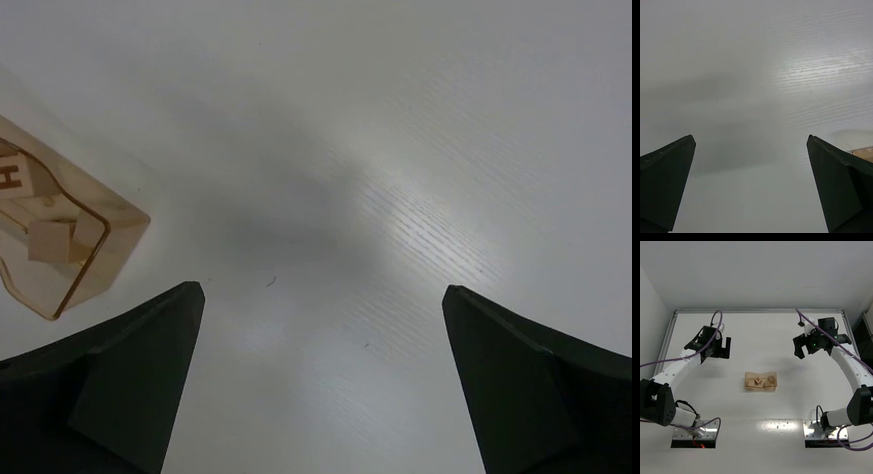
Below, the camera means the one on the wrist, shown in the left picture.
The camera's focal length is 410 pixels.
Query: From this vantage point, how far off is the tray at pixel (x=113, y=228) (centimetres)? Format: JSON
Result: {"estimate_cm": 29.2}
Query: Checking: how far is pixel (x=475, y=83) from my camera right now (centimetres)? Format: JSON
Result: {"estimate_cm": 29.1}
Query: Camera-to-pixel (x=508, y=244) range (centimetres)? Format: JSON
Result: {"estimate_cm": 30.2}
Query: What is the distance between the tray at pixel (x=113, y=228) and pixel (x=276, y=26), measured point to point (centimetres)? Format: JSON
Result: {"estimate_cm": 18.8}
